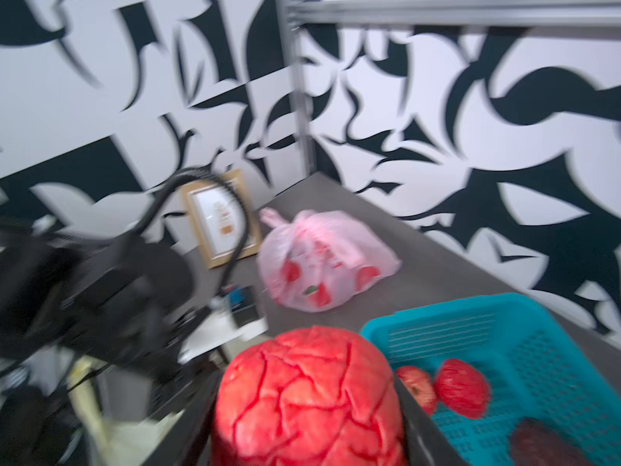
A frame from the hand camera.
Prompt: depth of the spot at pixel <444, 89>
Answer in centimetres.
Response: 47.2 cm

Prompt: How far does the spot at pixel <264, 36> lie from the point of view of this shot? Answer in centimetres.
Response: 61.6 cm

Prompt: distance camera the spot at pixel <148, 121>
Answer in centimetres.
Response: 55.3 cm

Prompt: distance the spot at pixel <330, 397> and the spot at pixel <264, 36>
Answer in centimetres.
Response: 73.3 cm

Prompt: From the spot at pixel <402, 111>, how far is the spot at pixel <123, 169>? Answer in centimetres.
Response: 61.4 cm

Prompt: Would the spot at pixel <564, 239> be farther from the viewpoint than the spot at pixel <330, 397>? Yes or no?
Response: yes

Prompt: Give the depth of the spot at pixel <402, 111> relative to the camera. Answer in centimetres.
Response: 55.7 cm

Prompt: the depth at the spot at pixel <123, 169>? Answer in centimetres.
Response: 56.7 cm

